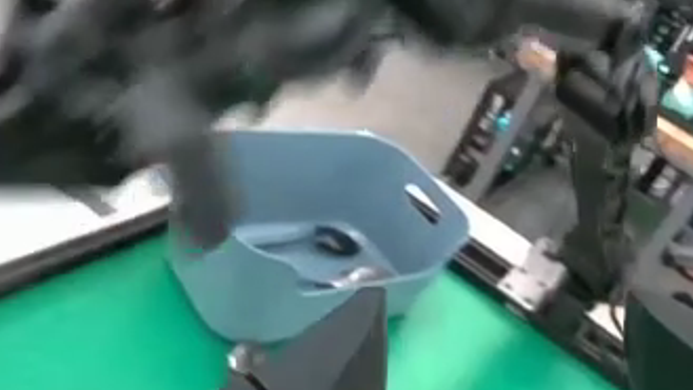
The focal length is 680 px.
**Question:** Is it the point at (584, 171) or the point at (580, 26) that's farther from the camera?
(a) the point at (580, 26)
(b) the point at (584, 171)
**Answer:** (b)

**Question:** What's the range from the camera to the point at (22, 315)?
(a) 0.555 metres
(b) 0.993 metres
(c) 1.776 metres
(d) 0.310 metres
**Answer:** (a)

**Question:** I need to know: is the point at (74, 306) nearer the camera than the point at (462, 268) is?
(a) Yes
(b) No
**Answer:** (a)

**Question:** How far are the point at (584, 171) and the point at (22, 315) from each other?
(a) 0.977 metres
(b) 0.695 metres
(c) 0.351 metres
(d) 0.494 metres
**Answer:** (d)

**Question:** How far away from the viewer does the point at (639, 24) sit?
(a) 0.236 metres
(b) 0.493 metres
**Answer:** (b)

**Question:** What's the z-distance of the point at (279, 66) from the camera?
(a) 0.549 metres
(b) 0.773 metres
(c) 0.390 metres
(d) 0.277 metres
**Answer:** (d)

